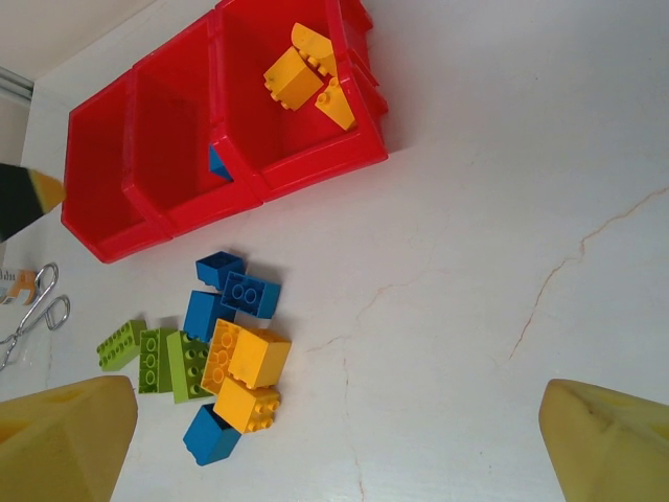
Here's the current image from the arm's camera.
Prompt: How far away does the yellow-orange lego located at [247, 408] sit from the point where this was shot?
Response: about 32.4 cm

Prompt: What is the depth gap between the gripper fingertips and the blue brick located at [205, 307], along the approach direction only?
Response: about 23.7 cm

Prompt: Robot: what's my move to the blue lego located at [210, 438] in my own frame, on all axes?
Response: left: 10.4 cm / down: 21.9 cm / forward: 16.3 cm

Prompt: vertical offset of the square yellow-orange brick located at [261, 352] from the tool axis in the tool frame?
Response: down: 14.8 cm

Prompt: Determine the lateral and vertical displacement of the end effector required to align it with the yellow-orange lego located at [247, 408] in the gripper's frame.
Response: left: 7.1 cm / down: 18.5 cm

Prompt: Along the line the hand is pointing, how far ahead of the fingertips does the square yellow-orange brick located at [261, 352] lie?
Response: about 18.7 cm

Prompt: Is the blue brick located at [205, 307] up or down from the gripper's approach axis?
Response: down

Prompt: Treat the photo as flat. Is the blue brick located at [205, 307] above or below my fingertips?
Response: above

